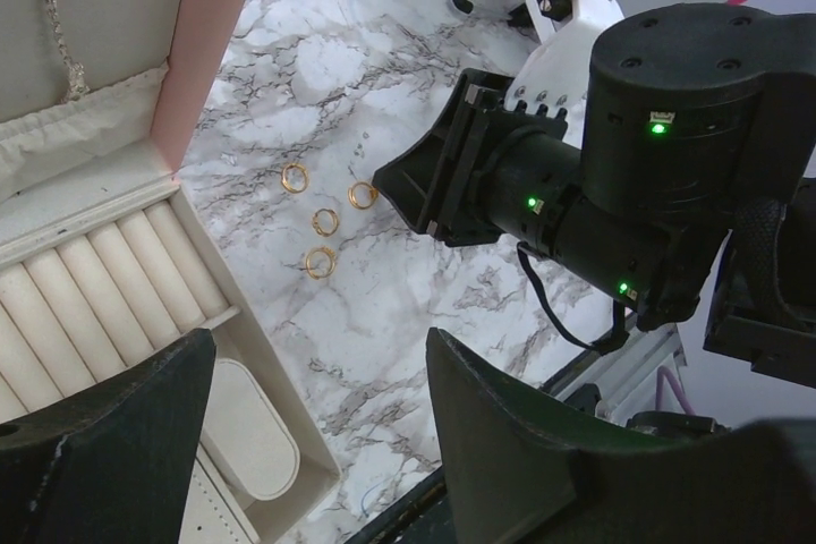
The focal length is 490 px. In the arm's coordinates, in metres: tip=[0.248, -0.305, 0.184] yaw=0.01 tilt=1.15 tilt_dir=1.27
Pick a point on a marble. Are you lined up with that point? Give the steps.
Marble: pixel (342, 68)
Where the gripper would land if lowered straight down: (165, 353)
Gap right in the image ~ 0.120 m
Gap up in the image ~ 0.224 m
Image right, in the arm's axes = (cos(yaw), sin(yaw)) = (cos(0.01), sin(0.01)) = (1.000, 0.010)
Image up, in the arm's axes = (-sin(yaw), cos(yaw)) = (-0.010, 1.000)
Move = gap right * image right + gap up * image up = 0.120 * (1.000, 0.010) + 0.224 * (-0.010, 1.000) = (0.118, 0.225) m
Target = tip + move = (0.248, -0.305) + (0.118, 0.225) = (0.366, -0.080) m
Length of the move = sqrt(0.118**2 + 0.225**2) = 0.254 m
Lined up (within 0.02 m)? 0.254 >= 0.02, so no
